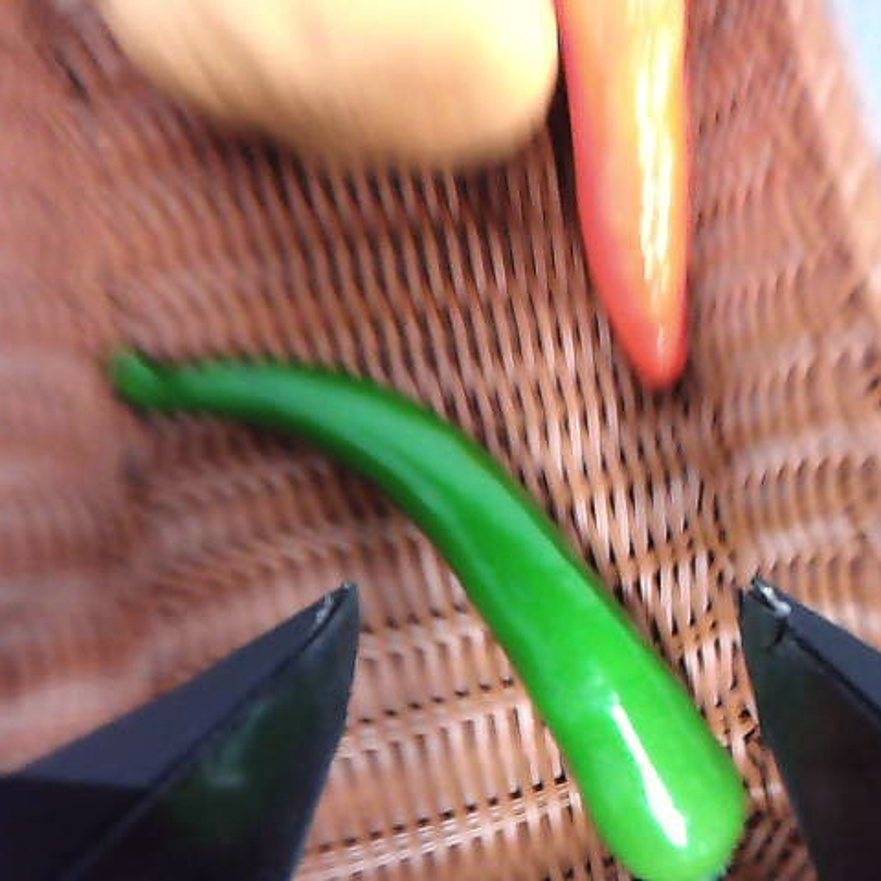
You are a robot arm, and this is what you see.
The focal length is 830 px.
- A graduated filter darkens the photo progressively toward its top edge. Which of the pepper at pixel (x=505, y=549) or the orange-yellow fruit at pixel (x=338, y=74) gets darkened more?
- the orange-yellow fruit
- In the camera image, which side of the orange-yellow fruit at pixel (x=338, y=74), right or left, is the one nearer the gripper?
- right
